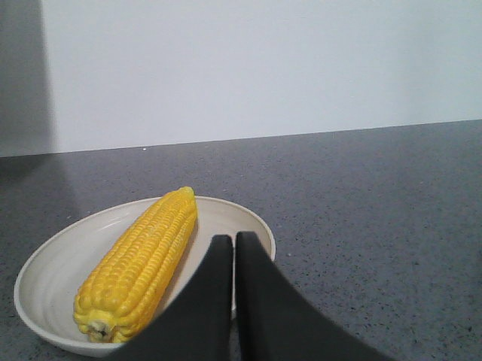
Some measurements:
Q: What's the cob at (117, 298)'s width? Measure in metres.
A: 0.047 m
